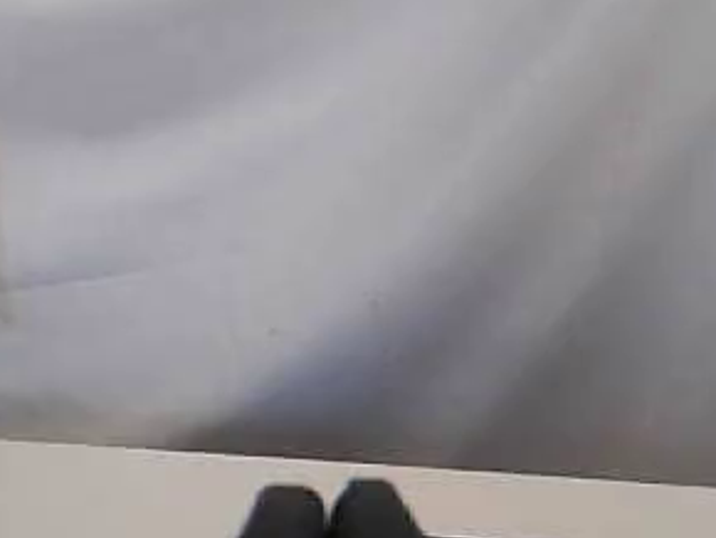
Work out how far the surface at [33, 329] is from the camera's viewpoint. I'd estimate 87.8 cm.
am i right that the surface at [203, 477] is further from camera than the surface at [517, 154]
Answer yes or no. No.
I need to know: is the surface at [648, 376] over 55 cm from the camera? Answer yes or no. Yes.
Distance of the surface at [648, 376] relative to the surface at [33, 329]? 45.4 cm
